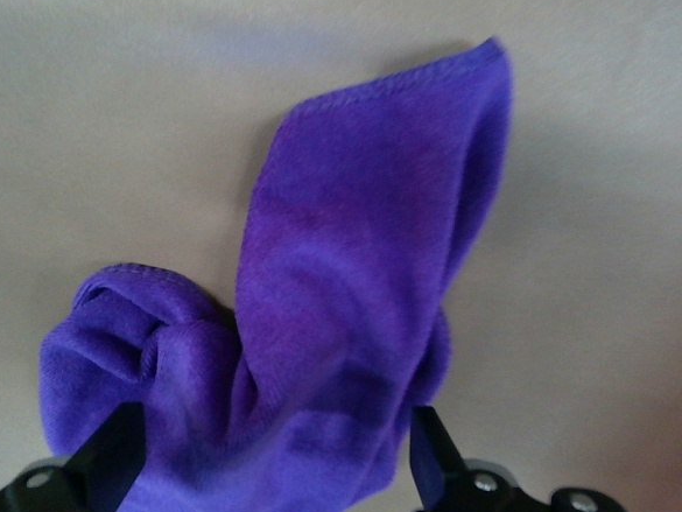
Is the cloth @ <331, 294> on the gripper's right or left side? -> Right.
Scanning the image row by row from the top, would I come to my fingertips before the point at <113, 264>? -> No.
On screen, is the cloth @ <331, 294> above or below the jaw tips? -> Above.
